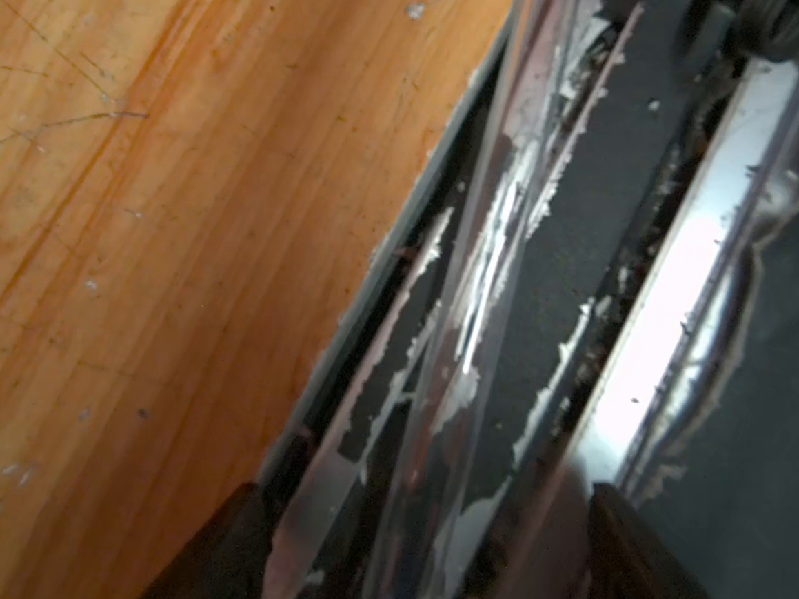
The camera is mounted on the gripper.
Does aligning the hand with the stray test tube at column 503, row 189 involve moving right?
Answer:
Yes.
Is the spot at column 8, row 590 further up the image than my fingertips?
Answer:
No.
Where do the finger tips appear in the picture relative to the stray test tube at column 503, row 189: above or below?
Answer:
Below.
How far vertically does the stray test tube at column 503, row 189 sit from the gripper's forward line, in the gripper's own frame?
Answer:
0.051 m up.
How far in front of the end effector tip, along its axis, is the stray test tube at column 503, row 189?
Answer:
0.038 m.
